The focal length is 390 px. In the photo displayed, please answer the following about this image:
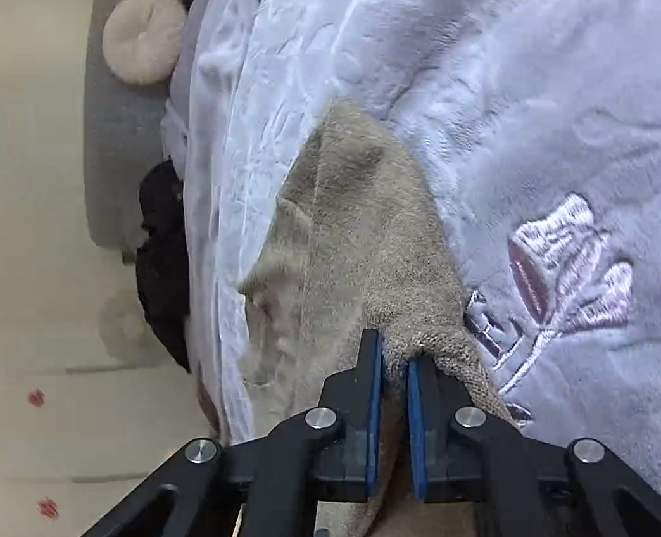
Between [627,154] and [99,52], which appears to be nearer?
[627,154]

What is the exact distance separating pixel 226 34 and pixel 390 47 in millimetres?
414

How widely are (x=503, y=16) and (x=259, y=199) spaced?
25.2cm

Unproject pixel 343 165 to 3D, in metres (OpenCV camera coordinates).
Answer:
(0.005, -0.046, 0.173)

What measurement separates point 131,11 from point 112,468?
219.8cm

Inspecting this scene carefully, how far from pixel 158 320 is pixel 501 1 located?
4.539ft

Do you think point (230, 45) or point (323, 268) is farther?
point (230, 45)

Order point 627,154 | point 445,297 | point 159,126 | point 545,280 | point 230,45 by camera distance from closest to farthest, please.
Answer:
point 627,154, point 545,280, point 445,297, point 230,45, point 159,126

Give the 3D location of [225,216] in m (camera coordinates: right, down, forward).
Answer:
(-0.118, -0.056, 0.422)

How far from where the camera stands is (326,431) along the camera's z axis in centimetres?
8.0

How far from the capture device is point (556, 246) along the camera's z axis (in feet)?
0.304

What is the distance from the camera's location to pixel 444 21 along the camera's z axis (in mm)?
116

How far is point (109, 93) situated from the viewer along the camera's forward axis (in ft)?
4.180

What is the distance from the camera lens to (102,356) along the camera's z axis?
216.7 cm

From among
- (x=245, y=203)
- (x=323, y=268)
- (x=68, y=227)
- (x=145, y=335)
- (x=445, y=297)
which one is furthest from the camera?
(x=145, y=335)

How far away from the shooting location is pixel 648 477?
0.210 ft

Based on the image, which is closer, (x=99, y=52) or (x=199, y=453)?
(x=199, y=453)

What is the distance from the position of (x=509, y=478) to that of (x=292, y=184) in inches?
7.69

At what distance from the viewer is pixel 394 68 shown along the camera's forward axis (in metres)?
0.146

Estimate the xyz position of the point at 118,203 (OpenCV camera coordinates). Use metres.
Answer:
(-1.036, -0.290, 1.669)

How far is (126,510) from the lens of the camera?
0.057m

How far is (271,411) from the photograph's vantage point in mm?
350

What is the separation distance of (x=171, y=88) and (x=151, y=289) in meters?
0.699
